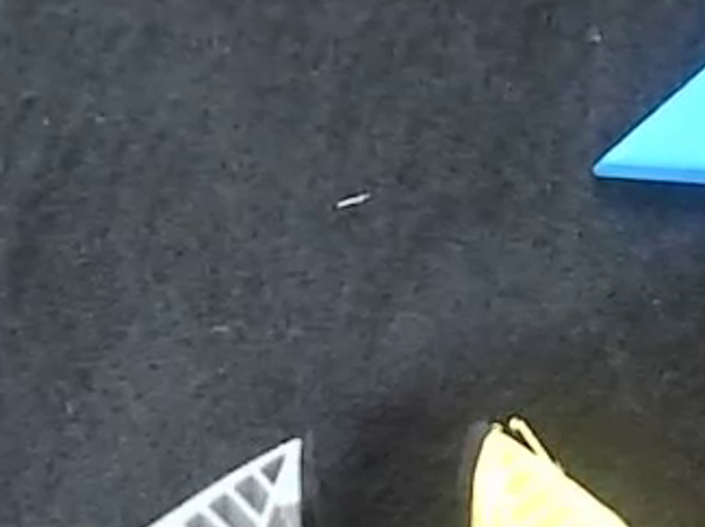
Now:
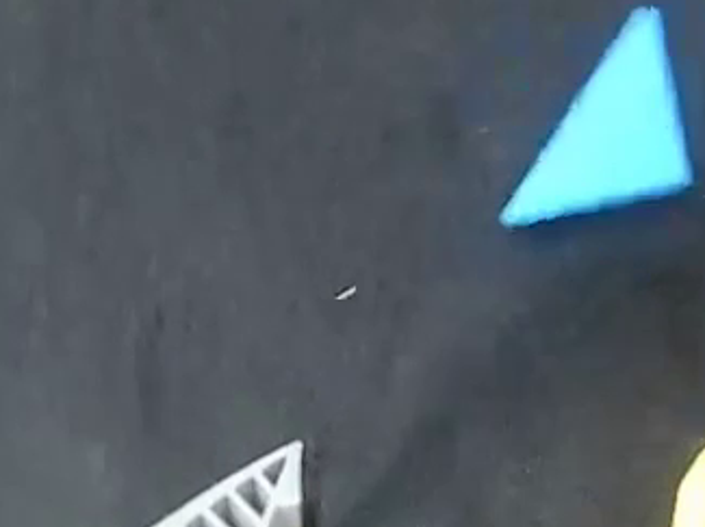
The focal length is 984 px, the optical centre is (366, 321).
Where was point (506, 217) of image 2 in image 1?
[604, 168]
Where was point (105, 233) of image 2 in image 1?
[39, 9]
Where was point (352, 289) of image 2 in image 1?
[364, 199]
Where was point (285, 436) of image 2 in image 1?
[205, 374]
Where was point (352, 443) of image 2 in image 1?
[297, 410]
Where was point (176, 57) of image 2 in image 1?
out of view
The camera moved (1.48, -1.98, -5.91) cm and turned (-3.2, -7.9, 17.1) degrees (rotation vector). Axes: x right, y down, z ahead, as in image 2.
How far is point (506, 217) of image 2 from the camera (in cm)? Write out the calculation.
Same point in image 1: (604, 168)
Lens distortion: small
Corrected for the turn = (604, 168) rotated by (3.2, 7.9, -17.1) degrees = (687, 17)
Disparity in y = 17 − 217 = -200 px
Pixels from centre = 17 − 321 = -304 px
Depth = (focal length × move down − pixels from centre × move ahead) ÷ disparity = (984 × (-1.98) − (-304) × (-5.91)) ÷ (-200) = (-1948.32 − 1796.64) ÷ (-200) = -3744.96 ÷ (-200) = 18.7 cm
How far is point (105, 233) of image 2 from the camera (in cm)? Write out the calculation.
Same point in image 1: (39, 9)
Lens distortion: small
Corrected for the turn = (39, 9) rotated by (3.2, 7.9, -17.1) degrees = (96, 51)
Disparity in y = 51 − 233 = -182 px
Pixels from centre = 51 − 321 = -270 px
Depth = (focal length × move down − pixels from centre × move ahead) ÷ disparity = (984 × (-1.98) − (-270) × (-5.91)) ÷ (-182) = (-1948.32 − 1595.7) ÷ (-182) = -3544.02 ÷ (-182) = 19.5 cm
